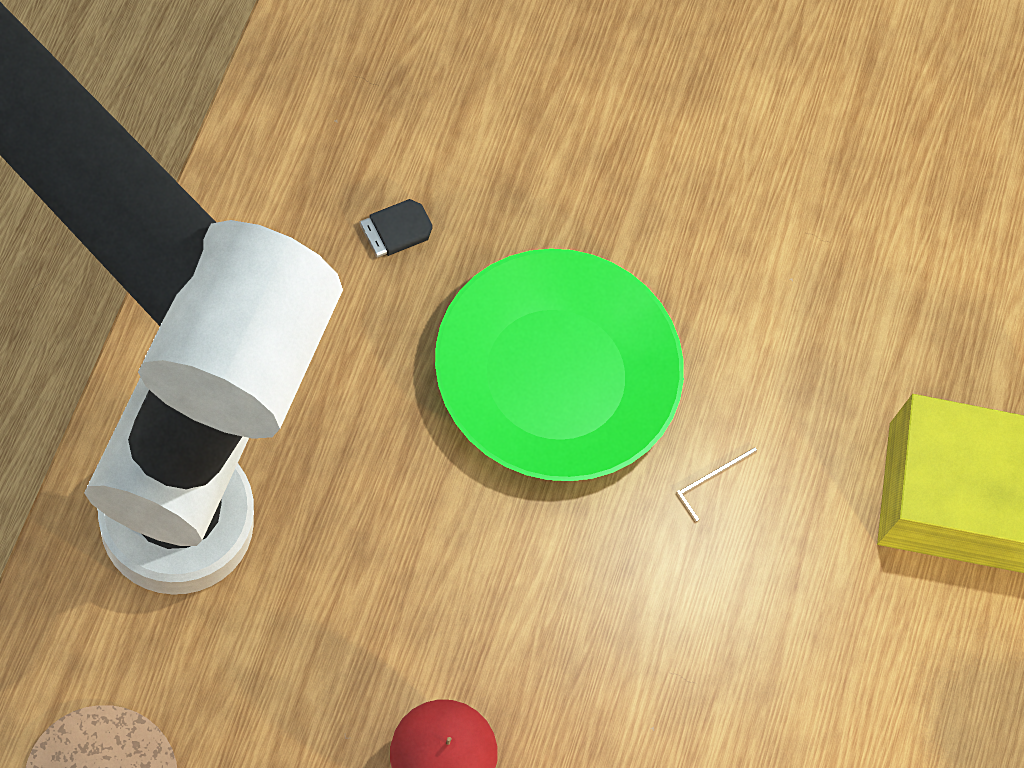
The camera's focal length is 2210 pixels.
1. Next, the distance between the hex key seen at (708, 477) and the spot at (72, 389).
A) 3.6 feet
B) 5.7 feet
C) 9.1 feet
D) 14.3 feet
A) 3.6 feet
2. Next, the distance between the plug seen at (397, 228) and the plate seen at (559, 364).
A) 0.5 feet
B) 0.9 feet
A) 0.5 feet
3. Next, the distance between the spot at (467, 553) and the spot at (391, 720).
A) 0.1 feet
B) 0.2 feet
C) 0.7 feet
D) 0.4 feet
D) 0.4 feet
4. Next, the distance between the spot at (80, 78) and the spot at (402, 244).
A) 3.8 feet
B) 0.7 feet
C) 1.2 feet
D) 2.1 feet
A) 3.8 feet
5. Next, the distance between the spot at (296, 603) and the spot at (592, 390).
A) 0.4 feet
B) 0.8 feet
C) 1.7 feet
D) 3.7 feet
B) 0.8 feet
